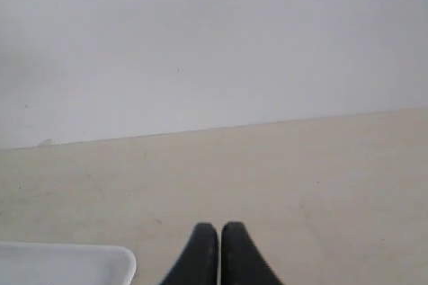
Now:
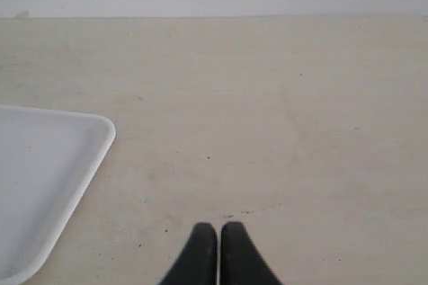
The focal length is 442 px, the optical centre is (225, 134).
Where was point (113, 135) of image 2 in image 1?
[134, 266]
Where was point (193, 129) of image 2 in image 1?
hidden
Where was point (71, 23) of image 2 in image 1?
[91, 147]
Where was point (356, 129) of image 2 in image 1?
[382, 239]
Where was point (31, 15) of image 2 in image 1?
[52, 142]
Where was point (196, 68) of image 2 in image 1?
[213, 184]
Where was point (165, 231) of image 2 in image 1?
out of view
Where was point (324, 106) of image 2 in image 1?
[345, 216]
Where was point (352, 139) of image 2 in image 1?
[379, 253]
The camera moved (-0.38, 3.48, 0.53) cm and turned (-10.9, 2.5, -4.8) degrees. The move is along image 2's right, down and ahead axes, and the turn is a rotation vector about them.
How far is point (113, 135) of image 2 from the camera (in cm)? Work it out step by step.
Same point in image 1: (134, 266)
Lens distortion: small
With the camera's turn undone = (134, 266) rotated by (10.9, -2.5, 4.8) degrees = (110, 171)
Parallax in y = 171 − 135 = 36 px
Pixels from centre = 171 − 134 = 37 px
Depth = (focal length × move down − pixels from centre × move ahead) ÷ parallax = (442 × 3.48 − 37 × 0.53) ÷ 36 = (1538.16 − 19.61) ÷ 36 = 1518.55 ÷ 36 = 42.2 cm
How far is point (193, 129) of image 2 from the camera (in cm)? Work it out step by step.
Same point in image 1: hidden, so can't triangulate
Depth ≈ 43.3 cm
